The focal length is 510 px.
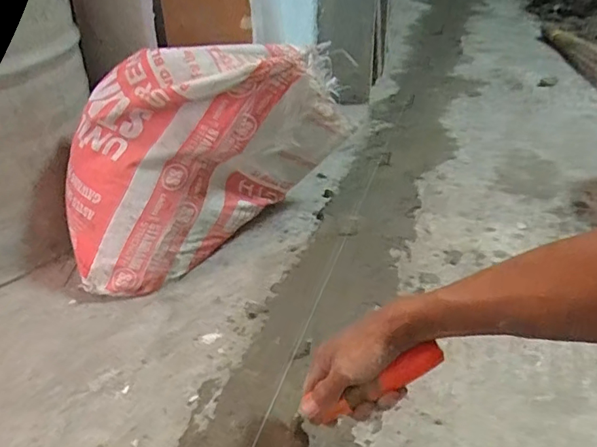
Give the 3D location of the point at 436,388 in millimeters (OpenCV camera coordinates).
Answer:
(170, 203, 629)

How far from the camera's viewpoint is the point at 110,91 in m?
0.721

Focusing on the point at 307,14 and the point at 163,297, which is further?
the point at 307,14

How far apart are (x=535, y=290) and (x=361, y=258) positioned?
484 mm

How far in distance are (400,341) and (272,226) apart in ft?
1.653

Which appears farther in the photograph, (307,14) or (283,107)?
(307,14)

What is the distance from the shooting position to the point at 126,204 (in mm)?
724

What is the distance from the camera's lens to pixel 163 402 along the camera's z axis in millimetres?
616

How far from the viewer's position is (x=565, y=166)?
1.069 m

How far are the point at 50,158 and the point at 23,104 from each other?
0.325ft

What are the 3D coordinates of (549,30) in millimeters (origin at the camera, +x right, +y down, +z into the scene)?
(901, -694, 1839)

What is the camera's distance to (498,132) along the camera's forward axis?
1.221 m

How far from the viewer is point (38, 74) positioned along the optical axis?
72.6 centimetres

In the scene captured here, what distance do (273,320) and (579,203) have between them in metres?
0.632

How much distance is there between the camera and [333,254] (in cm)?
83.4

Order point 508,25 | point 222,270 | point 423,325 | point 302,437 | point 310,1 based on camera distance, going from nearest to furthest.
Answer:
point 423,325, point 302,437, point 222,270, point 310,1, point 508,25

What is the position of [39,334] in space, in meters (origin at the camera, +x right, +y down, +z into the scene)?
(-0.358, 0.153, 0.709)

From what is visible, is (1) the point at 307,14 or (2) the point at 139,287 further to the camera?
(1) the point at 307,14

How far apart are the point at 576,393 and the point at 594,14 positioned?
1.746 meters

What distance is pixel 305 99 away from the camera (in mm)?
734

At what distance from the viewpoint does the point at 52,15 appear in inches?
28.92

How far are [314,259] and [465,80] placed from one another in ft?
3.038

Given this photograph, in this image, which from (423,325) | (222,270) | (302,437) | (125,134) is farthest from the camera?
(222,270)
